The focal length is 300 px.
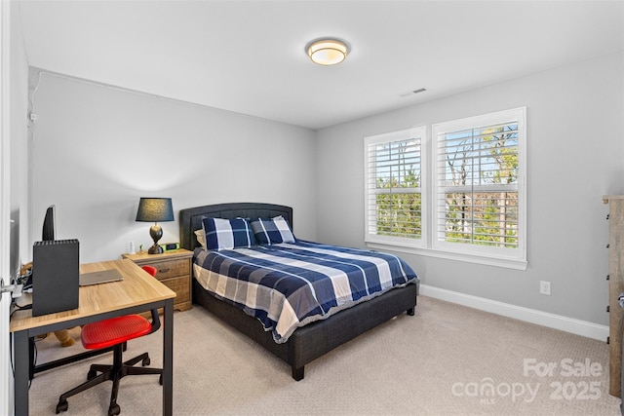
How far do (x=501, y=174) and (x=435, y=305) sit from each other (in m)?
1.63

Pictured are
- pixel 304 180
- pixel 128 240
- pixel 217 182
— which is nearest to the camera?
pixel 128 240

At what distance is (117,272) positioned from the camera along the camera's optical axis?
206 cm

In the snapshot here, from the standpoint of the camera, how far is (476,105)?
3.36 metres

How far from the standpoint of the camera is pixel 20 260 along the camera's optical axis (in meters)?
2.12

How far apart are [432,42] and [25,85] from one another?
3.36 m

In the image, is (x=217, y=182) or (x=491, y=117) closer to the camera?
(x=491, y=117)

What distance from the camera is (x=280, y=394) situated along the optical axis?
1.96 metres

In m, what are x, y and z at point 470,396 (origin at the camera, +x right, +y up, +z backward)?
(1.01, -1.20, -1.93)

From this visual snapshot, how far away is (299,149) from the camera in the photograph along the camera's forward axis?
510cm

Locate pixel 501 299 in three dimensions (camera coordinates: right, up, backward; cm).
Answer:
(202, -98, -324)

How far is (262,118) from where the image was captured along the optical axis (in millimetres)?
4559

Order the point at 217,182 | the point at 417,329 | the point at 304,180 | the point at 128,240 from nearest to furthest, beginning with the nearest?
the point at 417,329 → the point at 128,240 → the point at 217,182 → the point at 304,180

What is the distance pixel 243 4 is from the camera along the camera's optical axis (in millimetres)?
1931

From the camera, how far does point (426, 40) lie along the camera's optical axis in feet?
7.70

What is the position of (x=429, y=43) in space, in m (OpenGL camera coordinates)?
(0.92, 1.30, -2.39)

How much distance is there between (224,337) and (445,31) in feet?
10.1

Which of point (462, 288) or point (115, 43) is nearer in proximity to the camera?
point (115, 43)

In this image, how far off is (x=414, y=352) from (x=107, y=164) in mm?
3546

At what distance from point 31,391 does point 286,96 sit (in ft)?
11.1

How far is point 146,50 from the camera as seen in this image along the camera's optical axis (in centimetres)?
247

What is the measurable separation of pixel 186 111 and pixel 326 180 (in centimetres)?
238

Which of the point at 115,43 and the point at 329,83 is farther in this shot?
the point at 329,83
